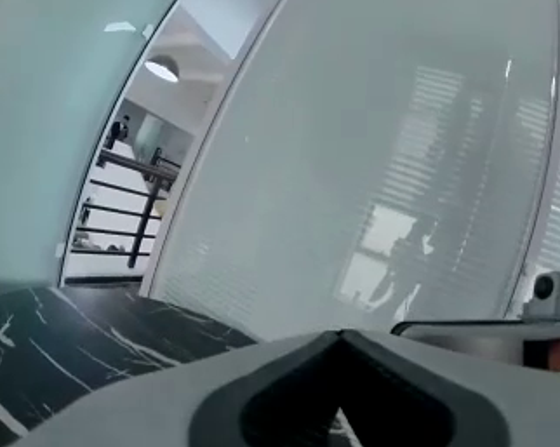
The depth at the point at column 373, row 68 is 72.4 centimeters.
From the camera, the point at column 110, row 89 is more distant than the point at column 432, row 173 by 77.7 centimeters.
The point at column 531, row 270 is at a depth of 47.7 centimeters.
Weighing the point at column 355, row 25 against the point at column 166, row 77 for camera distance, the nearer is the point at column 355, row 25.
